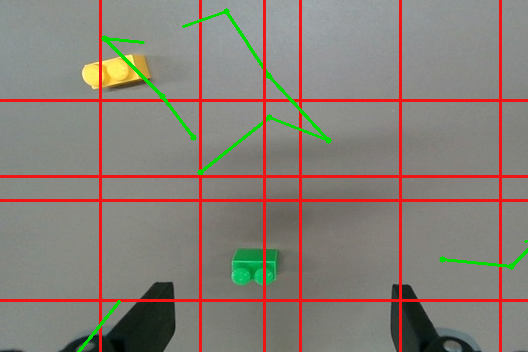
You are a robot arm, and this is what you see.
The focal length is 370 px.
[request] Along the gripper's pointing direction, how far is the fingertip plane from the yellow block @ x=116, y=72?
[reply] 301 mm.
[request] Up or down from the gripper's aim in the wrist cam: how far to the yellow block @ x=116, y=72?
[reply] Up 136 mm.
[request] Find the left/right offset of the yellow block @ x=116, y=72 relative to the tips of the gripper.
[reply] Left 226 mm.
